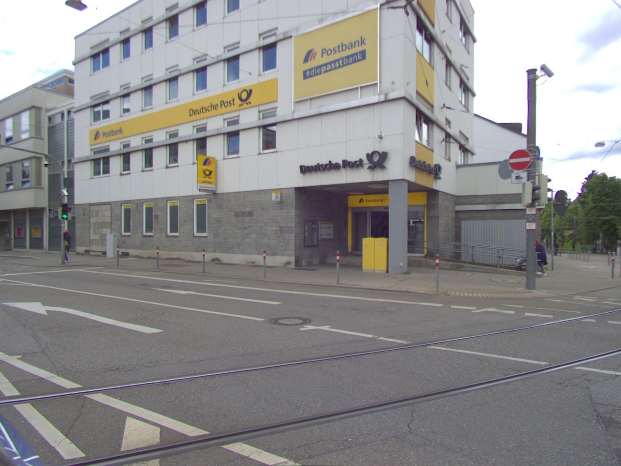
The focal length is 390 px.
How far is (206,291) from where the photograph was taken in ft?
34.7

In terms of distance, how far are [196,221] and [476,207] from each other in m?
14.6

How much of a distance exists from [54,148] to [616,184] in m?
89.4

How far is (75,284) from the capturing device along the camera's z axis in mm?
11879

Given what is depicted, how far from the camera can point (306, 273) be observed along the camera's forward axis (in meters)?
14.7

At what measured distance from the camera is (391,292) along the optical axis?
10.3 m

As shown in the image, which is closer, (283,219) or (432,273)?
(432,273)

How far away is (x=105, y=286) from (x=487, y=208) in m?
17.5

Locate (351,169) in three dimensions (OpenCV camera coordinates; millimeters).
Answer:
(1599, -2438, 15174)

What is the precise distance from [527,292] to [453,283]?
77.2 inches

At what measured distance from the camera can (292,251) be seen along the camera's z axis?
1679cm

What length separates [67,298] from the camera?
9013 millimetres

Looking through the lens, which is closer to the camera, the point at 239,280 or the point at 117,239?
the point at 239,280

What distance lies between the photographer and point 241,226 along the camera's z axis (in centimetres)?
1847

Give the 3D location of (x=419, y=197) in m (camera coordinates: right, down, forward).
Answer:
(5.22, -1.68, 18.60)

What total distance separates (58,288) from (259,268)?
7498 mm

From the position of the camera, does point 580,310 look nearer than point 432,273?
Yes

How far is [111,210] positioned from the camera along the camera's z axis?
24.8 m

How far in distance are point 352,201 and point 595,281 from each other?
35.8ft

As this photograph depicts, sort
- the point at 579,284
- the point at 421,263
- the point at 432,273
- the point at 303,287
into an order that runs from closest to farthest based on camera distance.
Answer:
the point at 303,287 < the point at 579,284 < the point at 432,273 < the point at 421,263

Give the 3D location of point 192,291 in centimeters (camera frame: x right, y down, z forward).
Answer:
(-321, 155, 1052)

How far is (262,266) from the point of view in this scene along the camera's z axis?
17184mm

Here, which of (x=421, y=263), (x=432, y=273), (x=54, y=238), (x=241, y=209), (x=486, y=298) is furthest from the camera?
(x=54, y=238)
